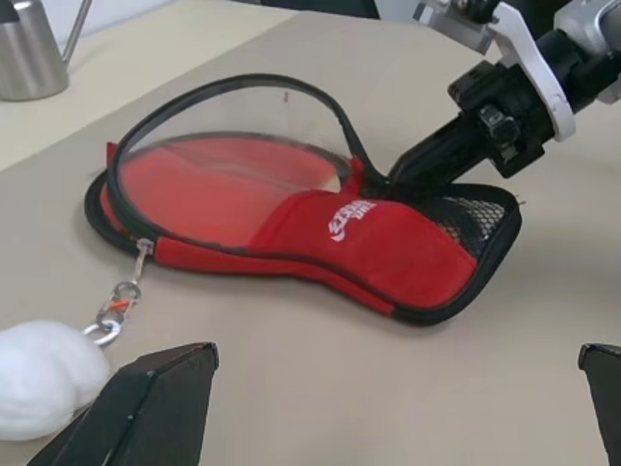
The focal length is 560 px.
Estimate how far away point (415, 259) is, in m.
0.307
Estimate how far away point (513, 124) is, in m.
0.297
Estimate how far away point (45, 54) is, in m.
0.521
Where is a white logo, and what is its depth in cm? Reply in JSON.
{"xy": [360, 206], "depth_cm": 33.1}
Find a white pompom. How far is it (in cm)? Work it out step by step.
Location: (14, 383)
Edges: (9, 327), (42, 436)
Size in the image = √((42 - 9)² + (436 - 327)²) = 114 px
Physical size ≈ 4.8 cm
Depth = focal length · physical size / size in the image = 560 · 4.8 / 114 = 23.6 cm
